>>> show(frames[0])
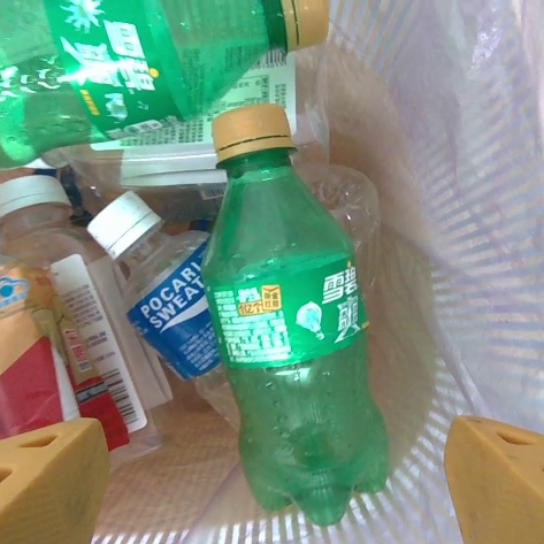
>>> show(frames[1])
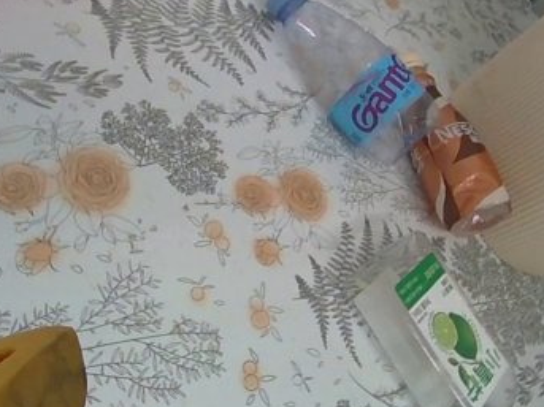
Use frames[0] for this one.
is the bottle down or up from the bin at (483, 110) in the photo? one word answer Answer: Down.
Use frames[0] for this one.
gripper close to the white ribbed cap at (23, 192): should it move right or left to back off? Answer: Right.
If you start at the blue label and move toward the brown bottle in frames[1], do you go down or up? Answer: Down.
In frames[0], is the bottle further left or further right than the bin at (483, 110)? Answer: Left.
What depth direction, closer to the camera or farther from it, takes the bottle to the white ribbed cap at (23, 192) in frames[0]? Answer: Farther.
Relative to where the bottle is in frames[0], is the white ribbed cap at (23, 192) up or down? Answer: Up.
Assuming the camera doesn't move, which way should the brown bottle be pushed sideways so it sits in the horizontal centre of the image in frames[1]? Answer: Left.
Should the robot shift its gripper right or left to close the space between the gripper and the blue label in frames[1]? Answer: Right.
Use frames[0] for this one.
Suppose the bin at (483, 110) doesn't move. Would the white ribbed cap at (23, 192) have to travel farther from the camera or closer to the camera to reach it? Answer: Closer.
